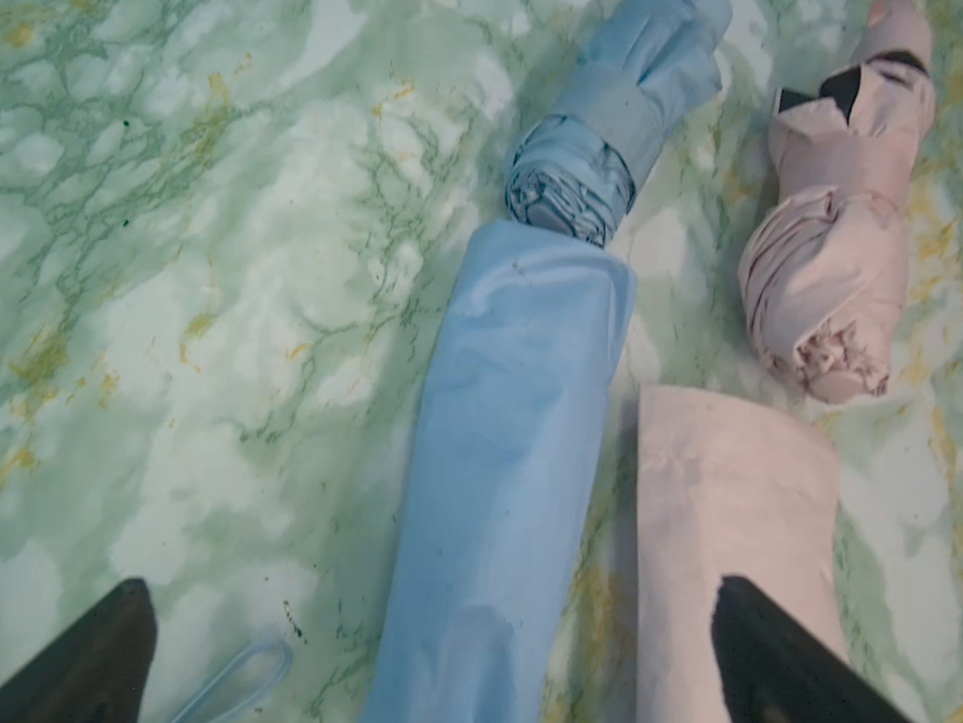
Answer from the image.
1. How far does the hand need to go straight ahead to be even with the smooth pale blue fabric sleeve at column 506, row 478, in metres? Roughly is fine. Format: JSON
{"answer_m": 0.07}
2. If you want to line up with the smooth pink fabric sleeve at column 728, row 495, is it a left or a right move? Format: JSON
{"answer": "right"}
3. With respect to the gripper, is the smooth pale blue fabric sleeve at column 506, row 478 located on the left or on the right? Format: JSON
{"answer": "right"}
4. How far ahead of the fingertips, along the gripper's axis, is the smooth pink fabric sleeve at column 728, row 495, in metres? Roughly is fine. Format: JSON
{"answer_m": 0.08}
